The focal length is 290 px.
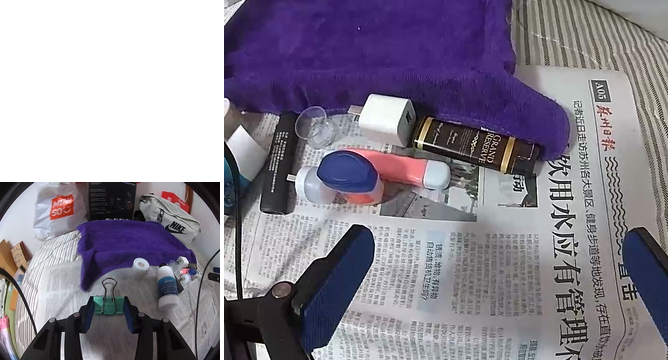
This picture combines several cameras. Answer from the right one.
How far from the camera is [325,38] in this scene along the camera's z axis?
0.246 m

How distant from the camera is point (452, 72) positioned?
16.7 cm

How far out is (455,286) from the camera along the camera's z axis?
15.4 centimetres

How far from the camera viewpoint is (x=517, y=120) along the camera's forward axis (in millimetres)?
164

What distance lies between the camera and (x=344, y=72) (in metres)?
0.179

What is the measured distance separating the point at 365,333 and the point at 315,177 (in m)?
0.094

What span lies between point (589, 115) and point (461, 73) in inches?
3.69

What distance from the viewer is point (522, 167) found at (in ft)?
0.557

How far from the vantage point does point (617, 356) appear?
0.123 m

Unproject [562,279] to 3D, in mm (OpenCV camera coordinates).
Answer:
(62, 57, 147)

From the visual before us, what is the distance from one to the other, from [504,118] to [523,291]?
0.101 m

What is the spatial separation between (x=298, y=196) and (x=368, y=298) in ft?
0.287

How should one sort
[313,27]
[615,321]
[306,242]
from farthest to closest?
[313,27], [306,242], [615,321]

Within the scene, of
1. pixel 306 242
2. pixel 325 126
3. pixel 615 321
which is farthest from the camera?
pixel 325 126

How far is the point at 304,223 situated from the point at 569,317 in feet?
0.562

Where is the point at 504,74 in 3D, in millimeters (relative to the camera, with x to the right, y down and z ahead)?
(33, -61, 159)

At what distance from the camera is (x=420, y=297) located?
15.2 cm

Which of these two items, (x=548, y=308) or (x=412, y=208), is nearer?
(x=548, y=308)

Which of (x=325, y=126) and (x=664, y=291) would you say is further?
(x=325, y=126)

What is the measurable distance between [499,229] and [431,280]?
49 mm

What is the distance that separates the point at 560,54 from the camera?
214 mm

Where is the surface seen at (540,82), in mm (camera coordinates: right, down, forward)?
(68, -72, 199)
